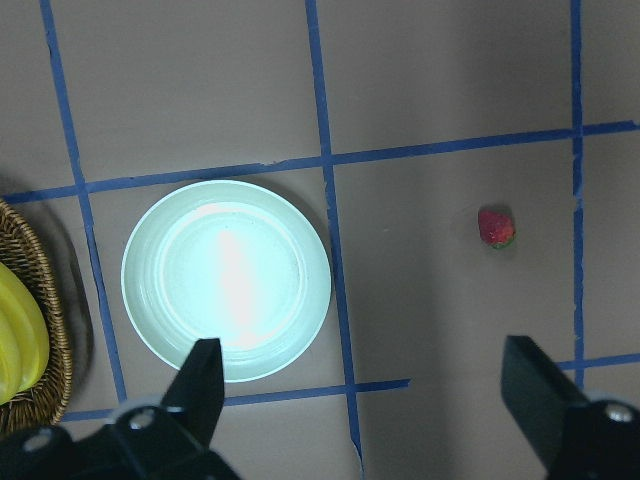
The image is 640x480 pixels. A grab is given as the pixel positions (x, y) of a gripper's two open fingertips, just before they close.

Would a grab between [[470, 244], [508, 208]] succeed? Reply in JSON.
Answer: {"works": true}

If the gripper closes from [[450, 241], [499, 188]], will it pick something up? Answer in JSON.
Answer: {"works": false, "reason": "slips"}

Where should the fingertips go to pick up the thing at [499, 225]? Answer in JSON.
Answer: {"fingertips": [[478, 251], [503, 203]]}

